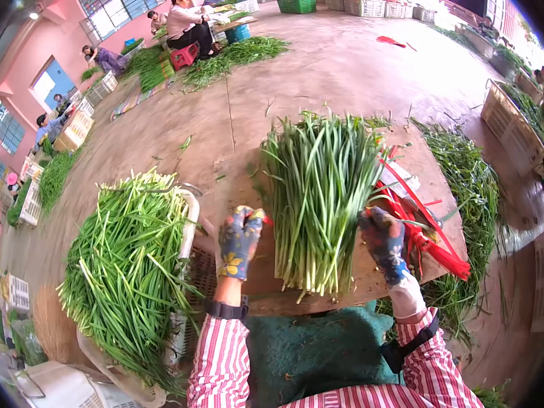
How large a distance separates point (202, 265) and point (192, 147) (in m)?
0.792

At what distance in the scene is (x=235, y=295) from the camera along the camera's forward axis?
0.301 meters

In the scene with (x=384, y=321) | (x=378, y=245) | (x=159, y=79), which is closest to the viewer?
(x=378, y=245)

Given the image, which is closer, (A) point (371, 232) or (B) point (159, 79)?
(A) point (371, 232)

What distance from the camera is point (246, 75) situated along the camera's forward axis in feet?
4.594

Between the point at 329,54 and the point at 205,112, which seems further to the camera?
the point at 329,54

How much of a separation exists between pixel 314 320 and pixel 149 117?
1796 millimetres

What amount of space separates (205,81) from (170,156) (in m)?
0.837

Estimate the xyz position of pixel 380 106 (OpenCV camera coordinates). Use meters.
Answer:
(0.668, -0.597, 1.052)

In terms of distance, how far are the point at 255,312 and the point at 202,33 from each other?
7.538ft

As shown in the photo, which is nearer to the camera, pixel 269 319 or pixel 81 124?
pixel 269 319

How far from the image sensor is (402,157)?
464 mm

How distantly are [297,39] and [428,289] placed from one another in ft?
7.658

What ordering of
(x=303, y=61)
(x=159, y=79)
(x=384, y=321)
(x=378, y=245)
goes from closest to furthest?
(x=378, y=245), (x=384, y=321), (x=303, y=61), (x=159, y=79)

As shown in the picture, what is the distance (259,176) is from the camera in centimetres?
51.6

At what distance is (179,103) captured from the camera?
1422mm

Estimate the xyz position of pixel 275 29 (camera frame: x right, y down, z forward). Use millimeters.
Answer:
(67, -2114, 1887)

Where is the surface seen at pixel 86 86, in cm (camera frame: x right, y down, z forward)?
(-272.2, -175.7, 176.1)

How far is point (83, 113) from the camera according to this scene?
150.8cm

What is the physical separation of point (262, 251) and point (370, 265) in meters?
0.233

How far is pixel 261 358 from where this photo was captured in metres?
0.336

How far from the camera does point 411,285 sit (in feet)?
0.869

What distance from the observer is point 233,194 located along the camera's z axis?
1.670ft
